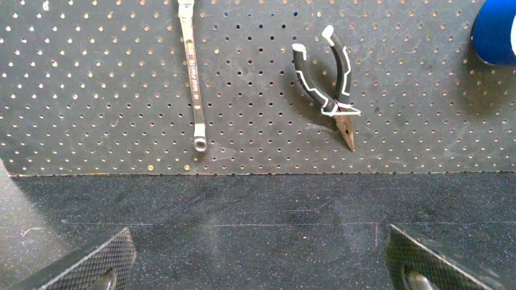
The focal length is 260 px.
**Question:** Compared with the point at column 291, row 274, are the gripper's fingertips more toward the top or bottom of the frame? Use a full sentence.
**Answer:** The gripper's fingertips are nearer the top of the frame than the point at column 291, row 274.

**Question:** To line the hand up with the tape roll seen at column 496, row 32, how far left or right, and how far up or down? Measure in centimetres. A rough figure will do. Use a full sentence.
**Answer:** For a straight-on approach to the tape roll seen at column 496, row 32, shift the end effector 24 centimeters to the right and 6 centimeters up.

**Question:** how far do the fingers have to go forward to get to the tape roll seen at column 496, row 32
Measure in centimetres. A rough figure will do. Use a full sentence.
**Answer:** Along the tool axis, the tape roll seen at column 496, row 32 sits beyond the tool tip by 25 centimeters.

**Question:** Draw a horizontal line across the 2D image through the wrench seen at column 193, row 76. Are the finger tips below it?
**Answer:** Yes.

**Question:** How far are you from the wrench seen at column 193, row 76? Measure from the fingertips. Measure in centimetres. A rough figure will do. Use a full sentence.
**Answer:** The separation between the fingertips and the wrench seen at column 193, row 76 measures 26 centimeters.

